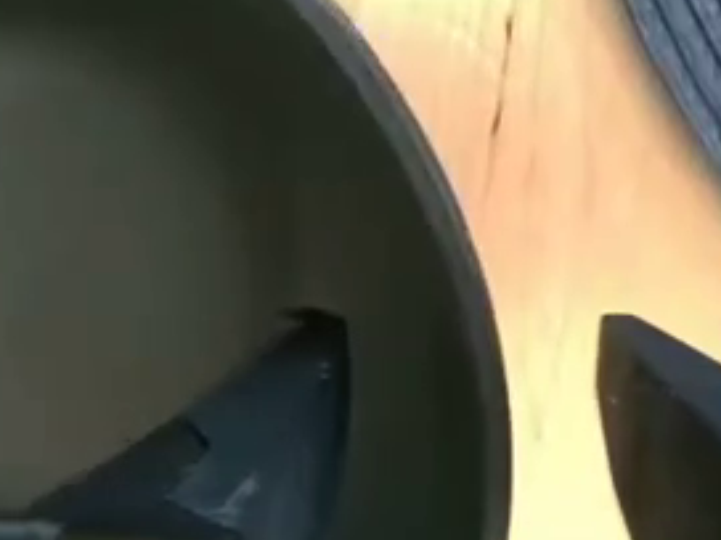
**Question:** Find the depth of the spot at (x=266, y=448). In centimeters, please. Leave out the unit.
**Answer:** 7.1

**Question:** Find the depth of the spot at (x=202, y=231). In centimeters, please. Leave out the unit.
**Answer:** 14.3

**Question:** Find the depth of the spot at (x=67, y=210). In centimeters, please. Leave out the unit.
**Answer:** 14.4

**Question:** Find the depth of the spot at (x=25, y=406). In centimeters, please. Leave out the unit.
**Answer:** 15.3

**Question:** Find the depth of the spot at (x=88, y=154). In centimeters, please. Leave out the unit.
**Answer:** 14.0

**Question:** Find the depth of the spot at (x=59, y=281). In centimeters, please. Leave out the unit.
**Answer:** 14.8

